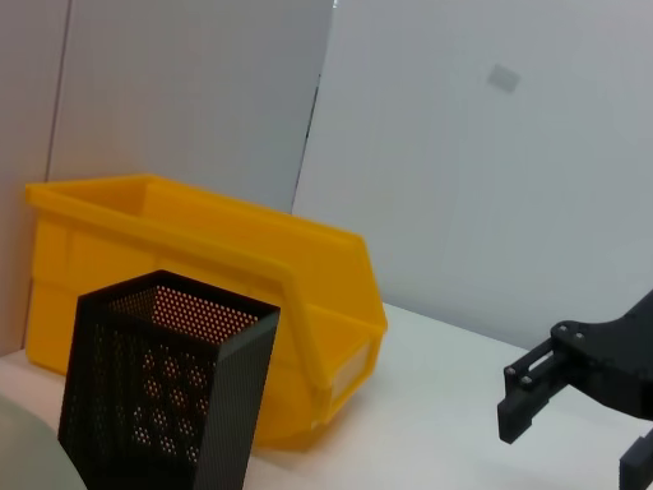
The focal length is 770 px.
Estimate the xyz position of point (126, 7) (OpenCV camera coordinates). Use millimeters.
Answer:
(-137, -163, 543)

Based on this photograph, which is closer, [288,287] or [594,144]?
[288,287]

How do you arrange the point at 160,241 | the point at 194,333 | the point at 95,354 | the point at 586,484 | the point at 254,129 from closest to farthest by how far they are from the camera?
1. the point at 95,354
2. the point at 194,333
3. the point at 160,241
4. the point at 586,484
5. the point at 254,129

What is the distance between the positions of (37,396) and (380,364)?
11.32 inches

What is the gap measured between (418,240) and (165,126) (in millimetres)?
337

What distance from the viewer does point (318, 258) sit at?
0.57m

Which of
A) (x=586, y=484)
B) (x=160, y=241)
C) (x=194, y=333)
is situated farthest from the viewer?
(x=586, y=484)

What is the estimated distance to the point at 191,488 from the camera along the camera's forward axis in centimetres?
34.6

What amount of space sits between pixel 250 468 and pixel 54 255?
0.595ft

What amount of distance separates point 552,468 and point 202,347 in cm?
31.6

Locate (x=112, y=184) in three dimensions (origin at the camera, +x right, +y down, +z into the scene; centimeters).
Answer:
(-15.2, -4.3, 55.8)

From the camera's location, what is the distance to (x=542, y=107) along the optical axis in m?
0.80

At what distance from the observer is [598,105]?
78.2cm

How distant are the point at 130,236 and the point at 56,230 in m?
0.05

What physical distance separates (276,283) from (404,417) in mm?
186

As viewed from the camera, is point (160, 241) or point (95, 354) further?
point (160, 241)

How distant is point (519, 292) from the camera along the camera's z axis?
2.723ft

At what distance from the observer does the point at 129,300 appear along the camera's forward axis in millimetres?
388

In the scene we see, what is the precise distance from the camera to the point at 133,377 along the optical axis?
1.133 ft

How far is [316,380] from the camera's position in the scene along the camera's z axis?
442 millimetres

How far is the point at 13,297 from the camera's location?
1.704 ft

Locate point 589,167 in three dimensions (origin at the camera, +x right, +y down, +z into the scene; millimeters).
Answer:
(269, -79, 793)

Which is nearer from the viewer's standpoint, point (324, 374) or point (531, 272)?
point (324, 374)
